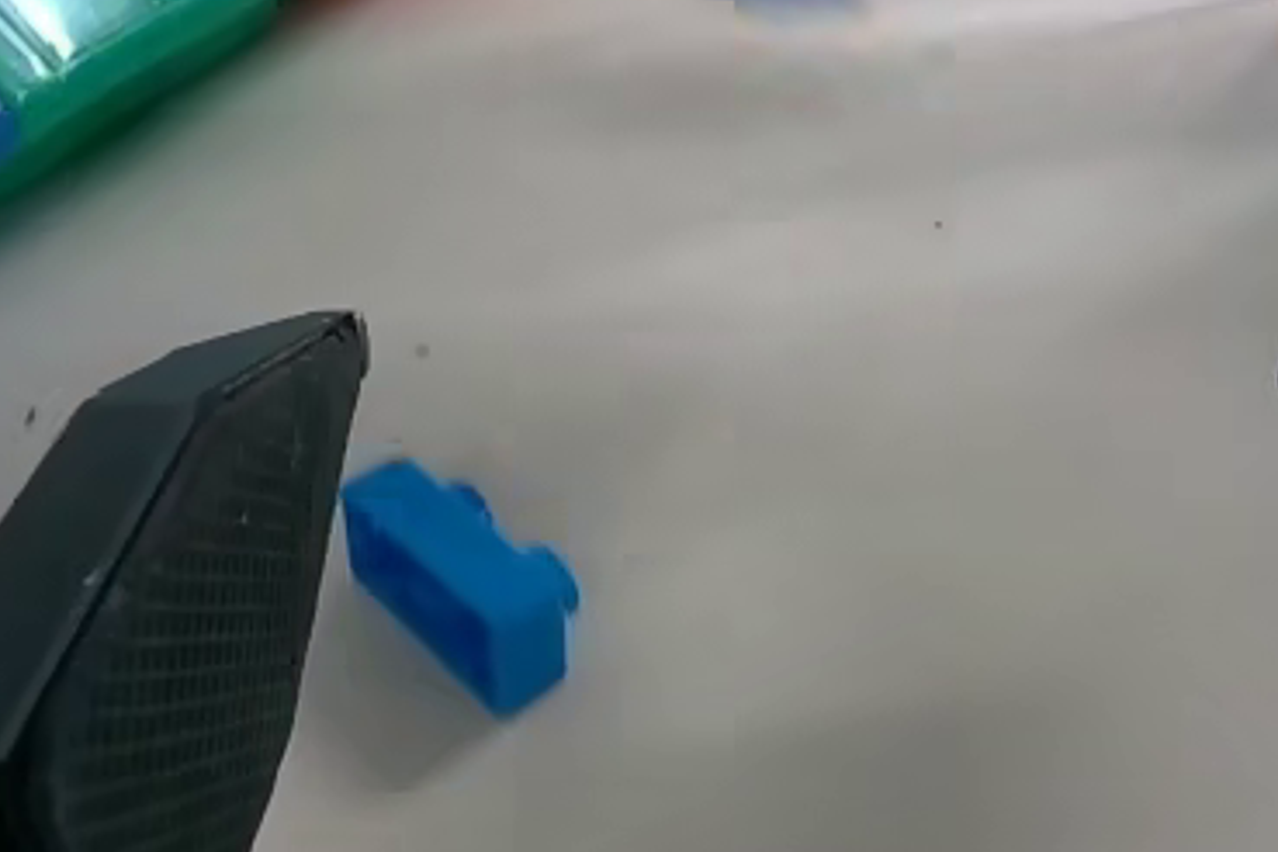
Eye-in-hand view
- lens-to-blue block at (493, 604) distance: 151 millimeters.
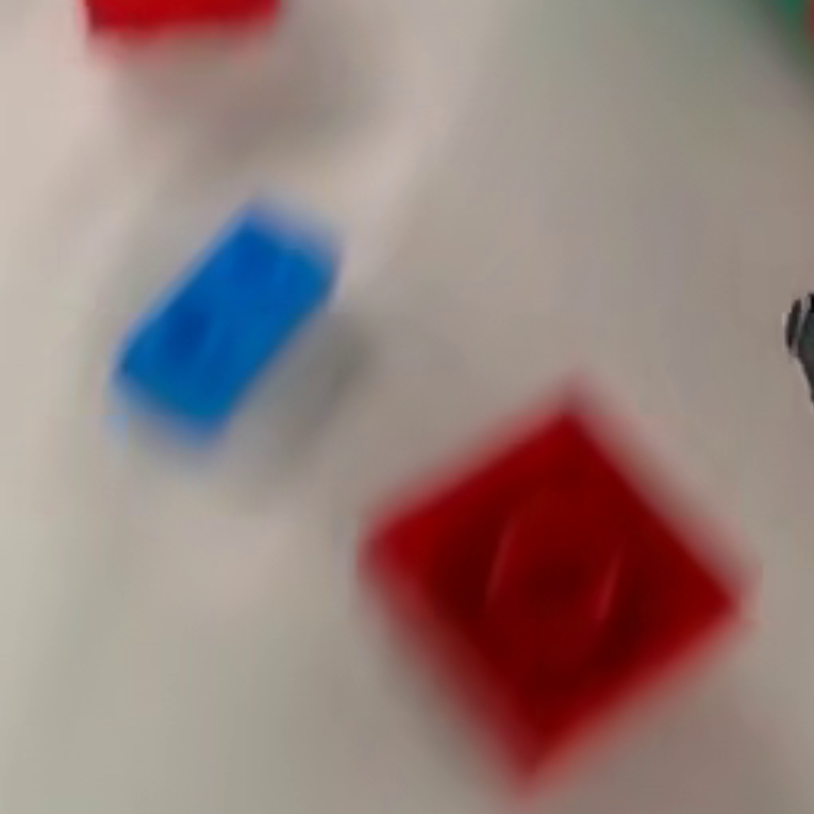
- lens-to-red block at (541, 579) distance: 140 millimeters.
